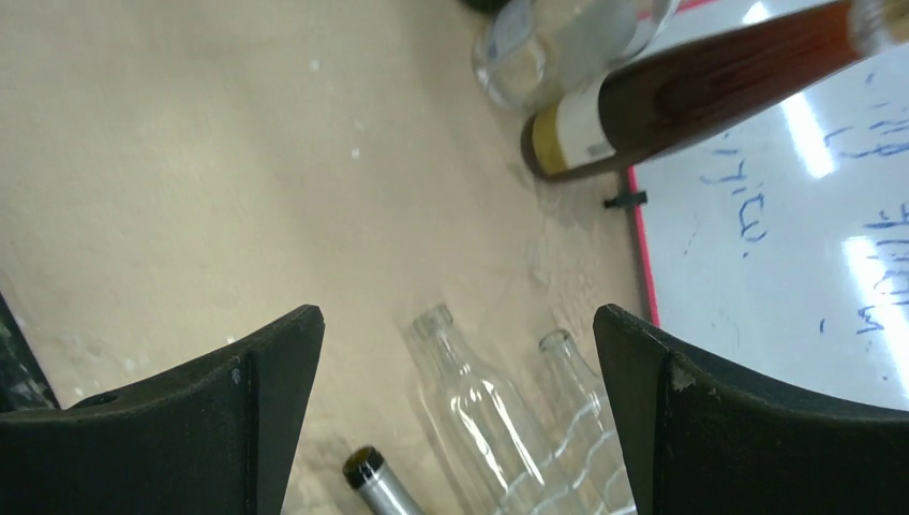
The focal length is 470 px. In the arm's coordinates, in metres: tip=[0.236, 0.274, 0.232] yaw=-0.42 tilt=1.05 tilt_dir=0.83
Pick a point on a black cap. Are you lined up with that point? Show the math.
Black cap: at (361, 467)
Spot straight below the gripper: (319, 304)
Gap right in the image: about 0.020 m
Gap up in the image: about -0.109 m
Image right, in the arm's axes = (cos(yaw), sin(yaw)) = (cos(-0.42), sin(-0.42)) = (0.913, -0.408)
Image up, in the arm's axes = (-sin(yaw), cos(yaw)) = (0.408, 0.913)
Move = gap right * image right + gap up * image up = 0.020 * (0.913, -0.408) + (-0.109) * (0.408, 0.913) = (-0.026, -0.108) m
Goal = tip + move = (0.236, 0.274) + (-0.026, -0.108) = (0.210, 0.166) m
Distance to move = sqrt((-0.026)^2 + (-0.108)^2) = 0.111 m
Lined up (within 0.02 m)? 0.111 >= 0.02, so no
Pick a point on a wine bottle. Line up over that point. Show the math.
Wine bottle: at (711, 81)
Spot straight below the gripper: (319, 304)
Gap right in the image: about 0.192 m
Gap up in the image: about 0.134 m
Image right, in the arm's axes = (cos(yaw), sin(yaw)) = (cos(-0.42), sin(-0.42)) = (0.913, -0.408)
Image up, in the arm's axes = (-sin(yaw), cos(yaw)) = (0.408, 0.913)
Move = gap right * image right + gap up * image up = 0.192 * (0.913, -0.408) + 0.134 * (0.408, 0.913) = (0.230, 0.044) m
Goal = tip + move = (0.236, 0.274) + (0.230, 0.044) = (0.466, 0.318) m
Distance to move = sqrt(0.230^2 + 0.044^2) = 0.234 m
Already lined up (within 0.02 m)? 0.234 >= 0.02, so no
